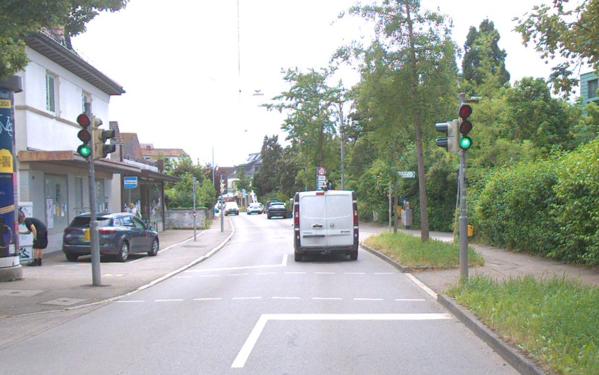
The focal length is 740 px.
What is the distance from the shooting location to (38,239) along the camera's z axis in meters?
21.0

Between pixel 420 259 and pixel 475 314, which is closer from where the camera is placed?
pixel 475 314

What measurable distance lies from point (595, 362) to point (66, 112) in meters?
24.3

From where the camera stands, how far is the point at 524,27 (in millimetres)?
10418

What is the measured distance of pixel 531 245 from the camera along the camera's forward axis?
20913 millimetres

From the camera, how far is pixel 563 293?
9.40m

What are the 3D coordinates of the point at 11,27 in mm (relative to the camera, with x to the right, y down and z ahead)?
(-4593, -2434, 12410)

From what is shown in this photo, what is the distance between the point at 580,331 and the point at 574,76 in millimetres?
4496

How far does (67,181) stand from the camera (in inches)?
1062

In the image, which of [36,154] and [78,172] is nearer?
[36,154]

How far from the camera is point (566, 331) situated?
6.87 meters

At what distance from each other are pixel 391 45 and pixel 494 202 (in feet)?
22.7

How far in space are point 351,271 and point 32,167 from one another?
36.9 ft

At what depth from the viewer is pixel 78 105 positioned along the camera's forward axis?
2874cm

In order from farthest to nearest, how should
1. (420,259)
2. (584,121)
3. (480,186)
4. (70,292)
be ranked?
(584,121)
(480,186)
(420,259)
(70,292)

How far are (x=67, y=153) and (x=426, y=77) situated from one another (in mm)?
10977

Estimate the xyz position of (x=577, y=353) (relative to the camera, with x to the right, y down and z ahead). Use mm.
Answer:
(2488, 1408, 6425)

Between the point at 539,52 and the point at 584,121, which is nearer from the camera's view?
the point at 539,52

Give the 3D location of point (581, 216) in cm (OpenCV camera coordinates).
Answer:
(644, 61, 1647)

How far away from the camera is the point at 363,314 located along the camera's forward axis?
10.5 meters

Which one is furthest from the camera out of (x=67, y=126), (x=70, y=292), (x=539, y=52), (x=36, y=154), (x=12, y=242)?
(x=67, y=126)

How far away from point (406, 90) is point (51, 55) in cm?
1182

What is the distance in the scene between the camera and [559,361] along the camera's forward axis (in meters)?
6.41
